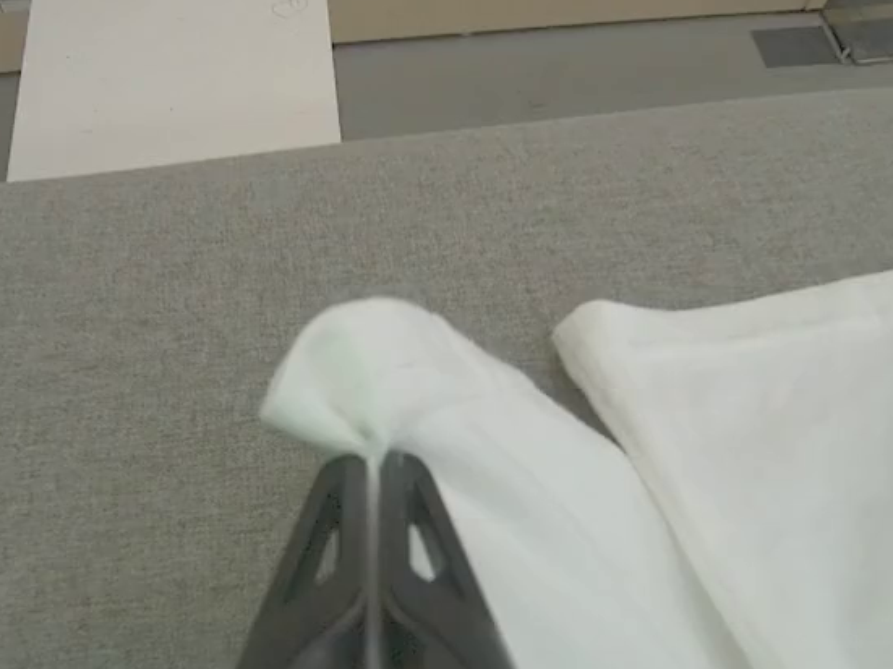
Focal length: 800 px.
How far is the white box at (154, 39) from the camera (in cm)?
58.6
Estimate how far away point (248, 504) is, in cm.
18.2
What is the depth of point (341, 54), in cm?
76.8
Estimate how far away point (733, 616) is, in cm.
16.4
